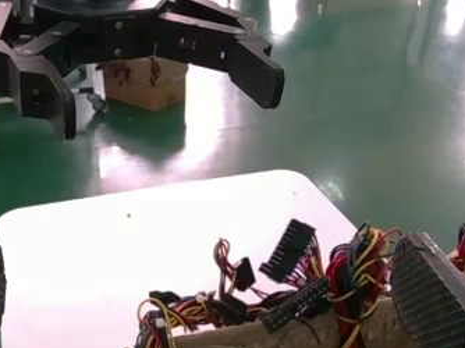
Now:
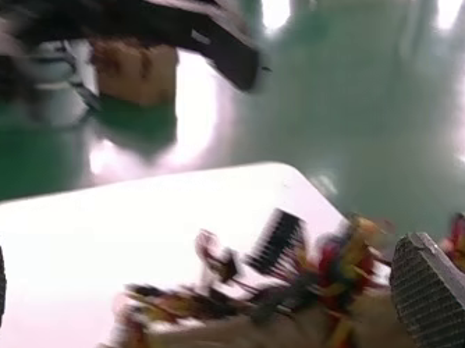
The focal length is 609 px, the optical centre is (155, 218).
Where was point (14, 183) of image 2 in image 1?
[24, 188]
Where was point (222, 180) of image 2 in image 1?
[232, 187]
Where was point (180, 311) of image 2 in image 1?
[198, 316]
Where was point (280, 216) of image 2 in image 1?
[295, 226]
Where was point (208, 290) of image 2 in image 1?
[225, 297]
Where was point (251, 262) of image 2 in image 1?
[267, 270]
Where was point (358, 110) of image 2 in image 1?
[366, 117]
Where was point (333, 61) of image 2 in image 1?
[341, 68]
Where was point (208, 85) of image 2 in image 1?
[216, 91]
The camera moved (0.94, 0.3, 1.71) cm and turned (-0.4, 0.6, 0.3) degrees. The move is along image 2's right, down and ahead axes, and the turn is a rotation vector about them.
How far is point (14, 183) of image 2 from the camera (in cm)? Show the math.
Same point in image 1: (24, 188)
Lens distortion: small
Without the rotation = (24, 188) rotated by (0.4, -0.6, -0.3) degrees = (17, 184)
Disparity in x = 17 − 14 = 3 px, too small to triangulate
Depth by eye ≈ 262.7 cm
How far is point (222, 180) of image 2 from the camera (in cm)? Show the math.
Same point in image 1: (232, 187)
Lens distortion: small
Without the rotation = (232, 187) rotated by (0.4, -0.6, -0.3) degrees = (225, 182)
Disparity in x = 225 − 222 = 3 px, too small to triangulate
Depth by eye ≈ 110.0 cm
